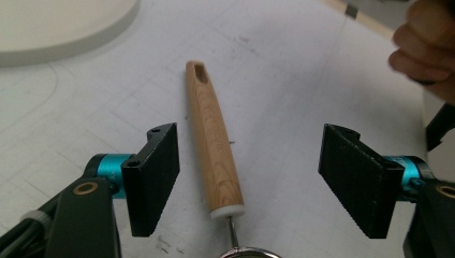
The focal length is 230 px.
How far into the scene is the handle at pixel (215, 145), counting from the camera?
a) 0.354 meters b) 0.224 meters c) 0.141 meters d) 0.561 meters
=> c)
To pick up the handle at pixel (215, 145), how wide is it across?
a) 0.020 meters b) 0.010 meters
=> a)
